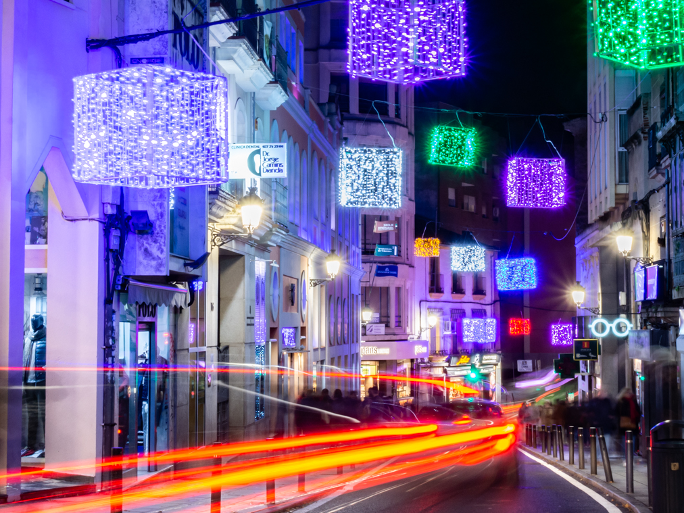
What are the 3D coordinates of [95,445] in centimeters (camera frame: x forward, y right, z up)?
(1798, -365, -281)

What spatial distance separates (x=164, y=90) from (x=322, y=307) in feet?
95.3

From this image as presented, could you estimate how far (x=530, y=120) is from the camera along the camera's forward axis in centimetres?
7862

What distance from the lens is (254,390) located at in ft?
104

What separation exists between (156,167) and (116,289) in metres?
3.50

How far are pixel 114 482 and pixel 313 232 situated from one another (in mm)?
29899

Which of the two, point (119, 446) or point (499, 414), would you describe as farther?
point (499, 414)

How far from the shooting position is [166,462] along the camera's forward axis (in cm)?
2270

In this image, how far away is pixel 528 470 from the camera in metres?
25.3

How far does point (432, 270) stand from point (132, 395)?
53441 mm

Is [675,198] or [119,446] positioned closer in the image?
[119,446]

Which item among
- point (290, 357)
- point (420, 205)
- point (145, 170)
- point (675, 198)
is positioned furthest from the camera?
point (420, 205)

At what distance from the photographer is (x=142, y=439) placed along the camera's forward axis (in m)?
21.5

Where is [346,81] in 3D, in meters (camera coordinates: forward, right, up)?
(58.31, 0.20, 8.41)

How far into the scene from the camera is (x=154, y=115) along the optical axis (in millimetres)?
16030

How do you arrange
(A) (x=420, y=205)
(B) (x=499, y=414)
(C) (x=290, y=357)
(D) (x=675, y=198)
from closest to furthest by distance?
(D) (x=675, y=198) < (C) (x=290, y=357) < (B) (x=499, y=414) < (A) (x=420, y=205)

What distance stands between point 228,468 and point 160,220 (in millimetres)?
5941

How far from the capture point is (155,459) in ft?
72.5

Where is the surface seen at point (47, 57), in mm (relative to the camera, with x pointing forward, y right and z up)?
(17056, -4191, 2829)

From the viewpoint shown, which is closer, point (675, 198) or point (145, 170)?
point (145, 170)

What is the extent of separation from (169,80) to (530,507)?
7.45 m

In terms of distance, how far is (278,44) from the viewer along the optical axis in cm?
3429

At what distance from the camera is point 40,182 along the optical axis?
19.1m
